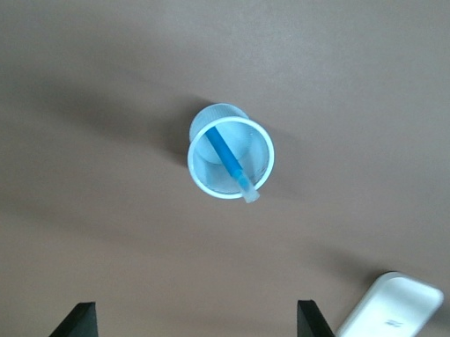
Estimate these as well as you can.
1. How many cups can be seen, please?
Just one cup.
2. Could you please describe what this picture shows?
A light-coloured cup with a blue pen-like object in it stands on a plain brownish-grey surface, with a white rounded object at the lower right and two dark gripper fingers at the bottom edge.
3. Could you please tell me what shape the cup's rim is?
The rim of the cup is round.
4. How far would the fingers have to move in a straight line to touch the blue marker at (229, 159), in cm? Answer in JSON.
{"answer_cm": 22.8}
